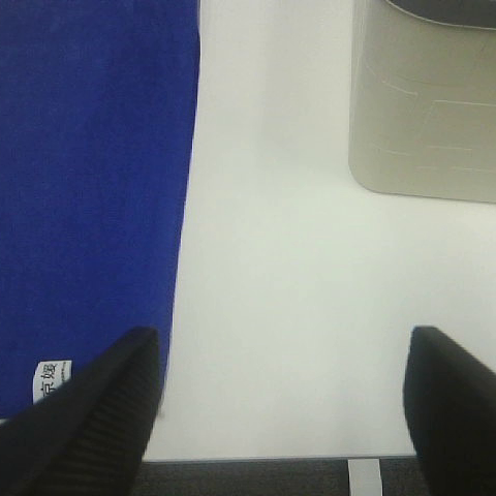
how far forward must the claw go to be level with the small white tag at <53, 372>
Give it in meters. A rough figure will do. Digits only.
0.21
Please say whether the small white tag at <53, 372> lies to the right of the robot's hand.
nope
